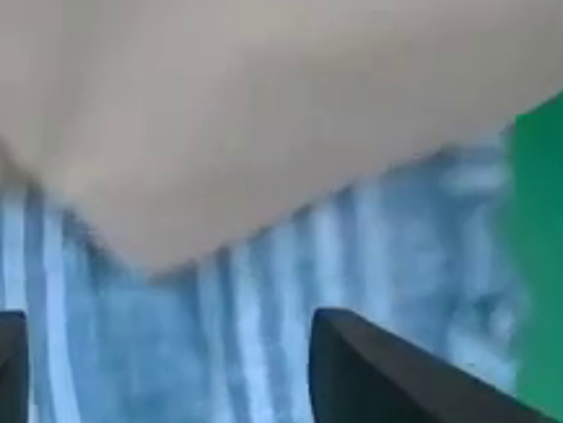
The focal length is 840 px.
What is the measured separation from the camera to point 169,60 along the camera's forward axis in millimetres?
263

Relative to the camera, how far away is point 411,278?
356mm

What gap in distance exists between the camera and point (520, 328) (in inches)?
15.24

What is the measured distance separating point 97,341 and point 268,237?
0.254 feet

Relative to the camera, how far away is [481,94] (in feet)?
0.91

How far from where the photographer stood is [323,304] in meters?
0.34

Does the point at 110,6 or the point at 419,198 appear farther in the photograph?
the point at 419,198

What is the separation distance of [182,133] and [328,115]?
46mm

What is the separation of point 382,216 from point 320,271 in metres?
0.03

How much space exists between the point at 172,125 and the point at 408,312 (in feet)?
0.45

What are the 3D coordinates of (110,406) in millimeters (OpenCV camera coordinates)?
(-66, 75, 316)

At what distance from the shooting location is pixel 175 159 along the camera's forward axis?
0.28 m

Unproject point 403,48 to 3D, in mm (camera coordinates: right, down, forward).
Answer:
(34, -48, 259)

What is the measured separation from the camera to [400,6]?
251 millimetres

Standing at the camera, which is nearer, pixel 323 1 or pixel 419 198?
pixel 323 1

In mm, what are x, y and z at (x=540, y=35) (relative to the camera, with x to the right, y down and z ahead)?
(72, -51, 261)

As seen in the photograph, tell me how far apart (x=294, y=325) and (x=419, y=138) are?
0.303 ft

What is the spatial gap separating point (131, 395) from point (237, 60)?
13.9 cm

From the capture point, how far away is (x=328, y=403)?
10.3cm

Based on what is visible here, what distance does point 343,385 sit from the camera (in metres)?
0.10
